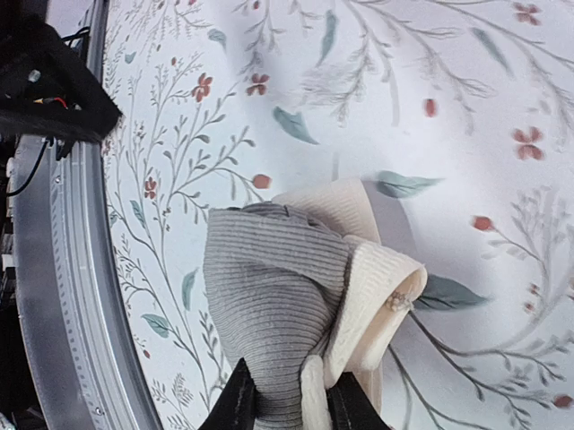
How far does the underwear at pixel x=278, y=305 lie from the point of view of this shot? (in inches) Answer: 3.2 inches
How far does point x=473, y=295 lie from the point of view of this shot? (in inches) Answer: 3.8 inches
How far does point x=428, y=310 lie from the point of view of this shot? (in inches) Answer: 4.1 inches
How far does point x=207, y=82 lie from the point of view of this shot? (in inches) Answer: 6.9 inches
